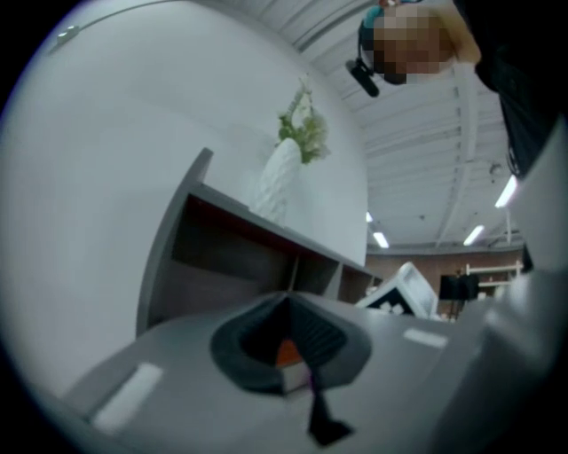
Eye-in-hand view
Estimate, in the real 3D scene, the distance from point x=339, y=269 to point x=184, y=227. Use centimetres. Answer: About 32.0 cm
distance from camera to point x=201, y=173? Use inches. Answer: About 5.0 in
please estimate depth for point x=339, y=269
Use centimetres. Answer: About 27.5 cm
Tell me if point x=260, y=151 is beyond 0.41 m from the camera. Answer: Nope
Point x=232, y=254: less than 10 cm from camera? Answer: Nope
